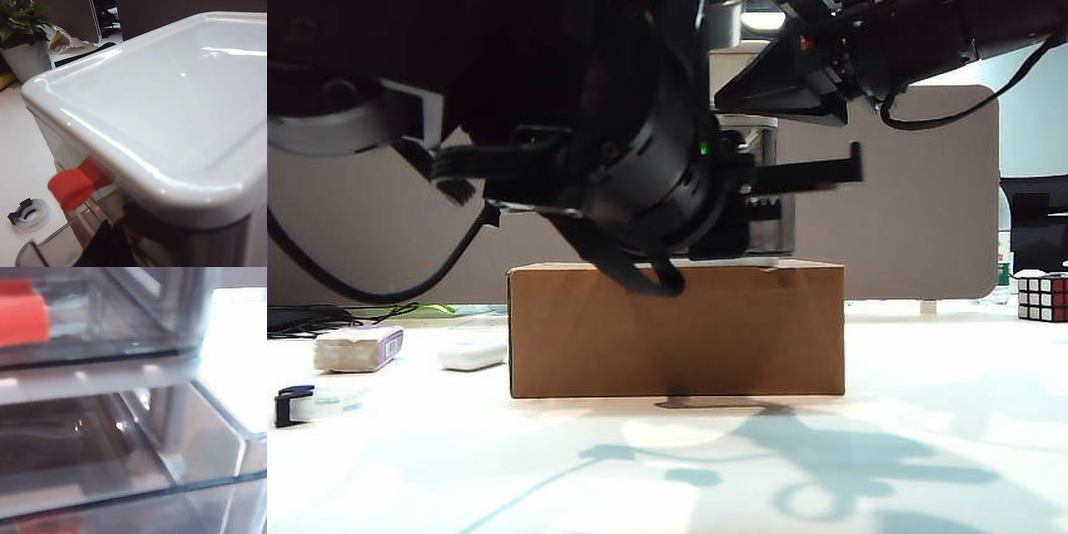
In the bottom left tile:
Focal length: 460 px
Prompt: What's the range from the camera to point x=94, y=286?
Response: 13.4 centimeters

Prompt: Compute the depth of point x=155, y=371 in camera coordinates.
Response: 14.6 centimeters

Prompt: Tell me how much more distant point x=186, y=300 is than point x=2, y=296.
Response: 2.3 centimeters

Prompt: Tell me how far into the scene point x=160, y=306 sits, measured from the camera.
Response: 14.2 centimeters

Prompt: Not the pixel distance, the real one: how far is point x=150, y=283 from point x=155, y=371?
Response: 2.6 centimeters

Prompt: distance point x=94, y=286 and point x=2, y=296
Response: 2.7 centimeters

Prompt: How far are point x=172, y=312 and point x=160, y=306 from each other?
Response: 0.5 centimeters

